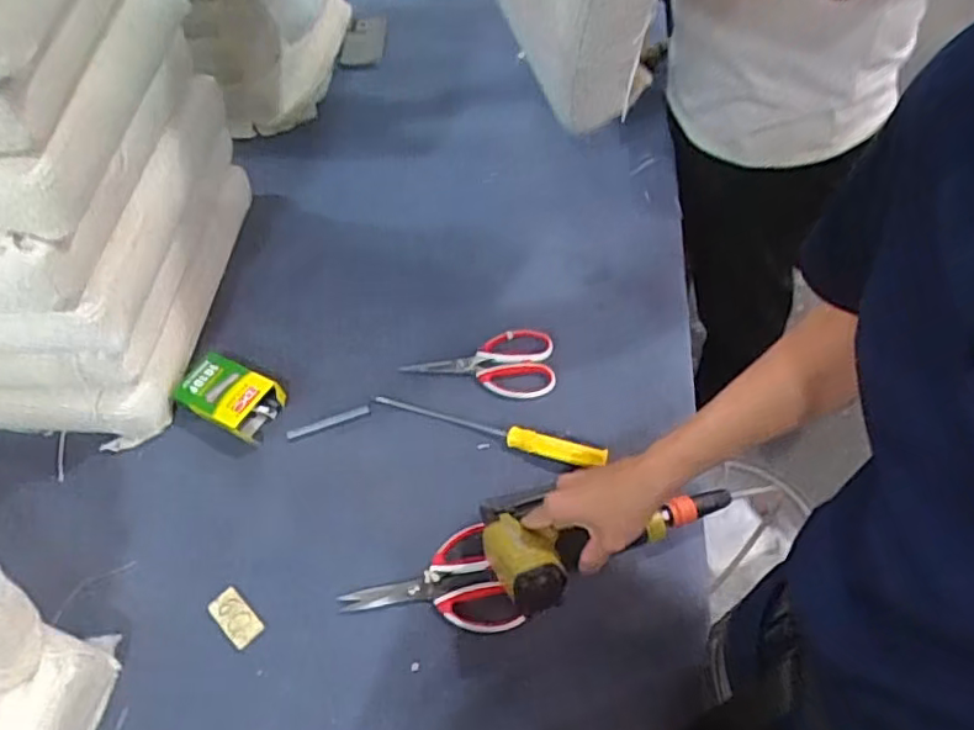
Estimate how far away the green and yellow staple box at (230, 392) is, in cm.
86.8
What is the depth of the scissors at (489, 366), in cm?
89.1
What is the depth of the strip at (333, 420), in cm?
85.7
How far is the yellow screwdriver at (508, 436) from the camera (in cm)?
82.0
